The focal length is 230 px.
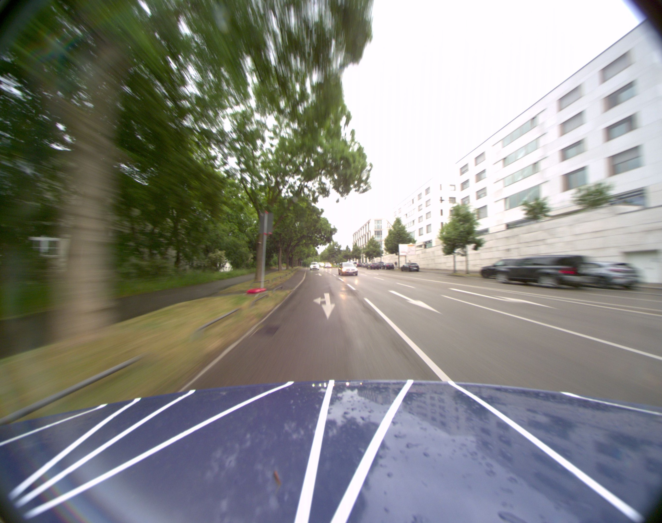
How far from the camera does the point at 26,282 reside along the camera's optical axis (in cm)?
749

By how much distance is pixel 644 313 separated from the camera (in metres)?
7.14

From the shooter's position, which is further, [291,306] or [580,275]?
[580,275]

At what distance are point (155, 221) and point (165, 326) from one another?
19.3ft

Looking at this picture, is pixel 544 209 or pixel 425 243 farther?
pixel 425 243

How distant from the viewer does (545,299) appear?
9964mm

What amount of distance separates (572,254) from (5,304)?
3313 centimetres

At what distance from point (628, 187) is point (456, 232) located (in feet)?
45.5

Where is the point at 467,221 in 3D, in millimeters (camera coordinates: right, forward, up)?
(14391, 24808, 4560)

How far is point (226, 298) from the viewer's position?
8.91m

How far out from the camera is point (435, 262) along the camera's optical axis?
141 ft

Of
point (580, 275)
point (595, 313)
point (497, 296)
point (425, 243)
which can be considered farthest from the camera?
point (425, 243)

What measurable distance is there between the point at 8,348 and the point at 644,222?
30.4 metres

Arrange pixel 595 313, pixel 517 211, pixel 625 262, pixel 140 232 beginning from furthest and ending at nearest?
pixel 517 211, pixel 625 262, pixel 140 232, pixel 595 313

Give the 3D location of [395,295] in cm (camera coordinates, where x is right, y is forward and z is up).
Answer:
(296, 1093, -149)

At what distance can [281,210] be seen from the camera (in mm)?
17450

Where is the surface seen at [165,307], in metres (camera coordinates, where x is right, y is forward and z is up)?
(-5.75, 7.99, -1.49)

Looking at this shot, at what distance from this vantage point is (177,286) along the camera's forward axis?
13.1 meters

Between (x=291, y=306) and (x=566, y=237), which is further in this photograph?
(x=566, y=237)

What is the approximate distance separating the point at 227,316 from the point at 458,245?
82.0ft

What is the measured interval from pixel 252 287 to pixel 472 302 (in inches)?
419

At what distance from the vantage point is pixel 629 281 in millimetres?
12258

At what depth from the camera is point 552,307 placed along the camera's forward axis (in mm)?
7730
